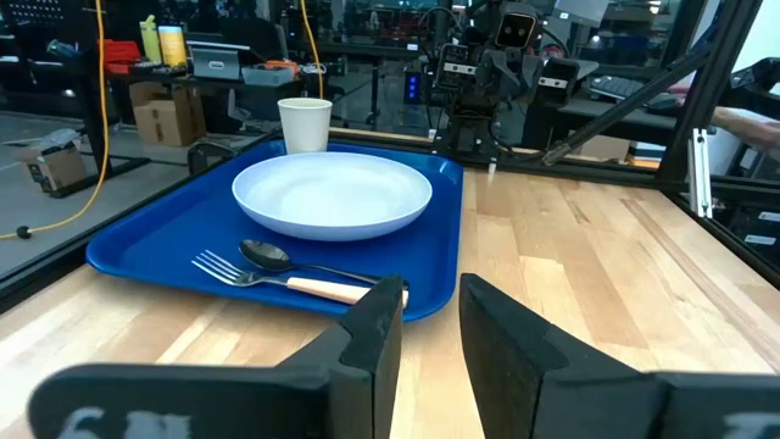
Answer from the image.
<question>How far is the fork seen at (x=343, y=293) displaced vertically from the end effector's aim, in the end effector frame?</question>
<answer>Down: 11.9 cm</answer>
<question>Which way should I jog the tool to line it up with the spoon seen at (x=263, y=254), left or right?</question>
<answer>Left</answer>
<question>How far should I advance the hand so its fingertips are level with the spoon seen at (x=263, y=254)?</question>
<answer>Roughly 25.0 cm</answer>
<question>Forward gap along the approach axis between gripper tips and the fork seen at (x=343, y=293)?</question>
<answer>Roughly 20.6 cm</answer>
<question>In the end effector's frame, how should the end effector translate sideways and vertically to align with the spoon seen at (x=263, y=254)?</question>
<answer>Left: 13.6 cm and down: 10.2 cm</answer>
